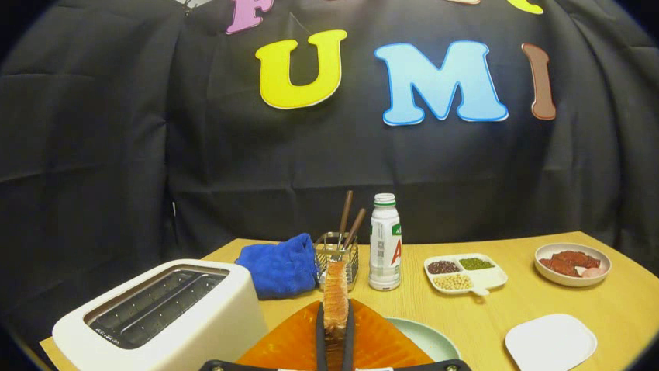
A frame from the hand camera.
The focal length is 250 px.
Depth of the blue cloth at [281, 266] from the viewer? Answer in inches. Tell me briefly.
Roughly 17.7 in.
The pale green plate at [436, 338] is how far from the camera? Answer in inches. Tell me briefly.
9.7 in.
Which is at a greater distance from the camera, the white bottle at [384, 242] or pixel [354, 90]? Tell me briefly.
I think pixel [354, 90].
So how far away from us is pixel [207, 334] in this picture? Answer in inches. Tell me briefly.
Roughly 5.3 in from the viewpoint.
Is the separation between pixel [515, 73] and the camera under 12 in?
no
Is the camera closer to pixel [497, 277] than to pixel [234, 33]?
yes
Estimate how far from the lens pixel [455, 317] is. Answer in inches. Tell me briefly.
It's about 12.6 in away.
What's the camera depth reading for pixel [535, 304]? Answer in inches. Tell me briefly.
It's about 11.1 in away.
